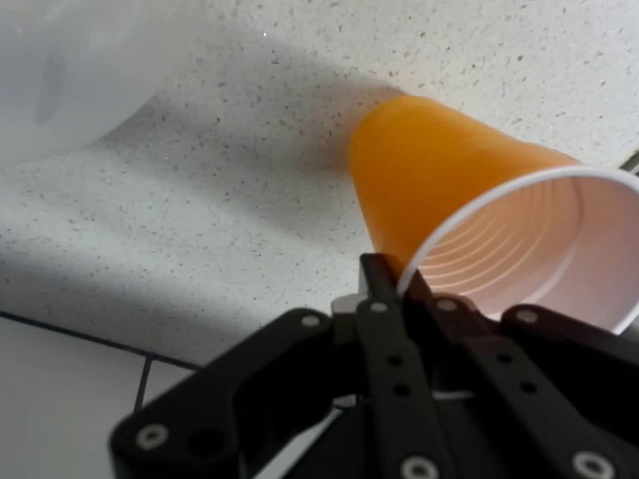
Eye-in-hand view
Query: Which one's further back, the cup at 434,154 or the point at 335,186?
Result: point at 335,186
Query: Let me know the depth of the point at 237,132. (in centimeters) Leave out the unit.
Result: 26.8
Query: In the actual world, the point at 75,334 is how far from the cup at 434,154? (in centimeters) Leave out the unit.
Result: 32.5
Query: Guess how far the point at 618,161 is from the lens. (in centimeters) Leave out the unit.
Result: 29.1
